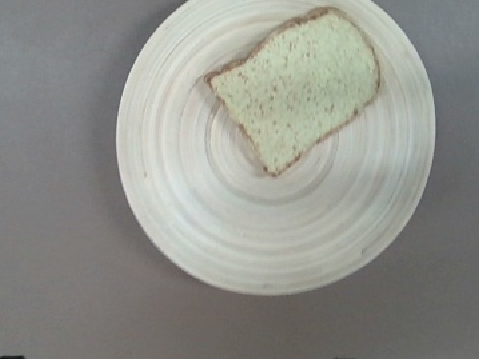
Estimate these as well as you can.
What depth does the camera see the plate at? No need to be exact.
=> 51 centimeters
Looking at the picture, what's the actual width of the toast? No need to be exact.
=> 14 centimeters
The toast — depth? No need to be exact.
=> 49 centimeters
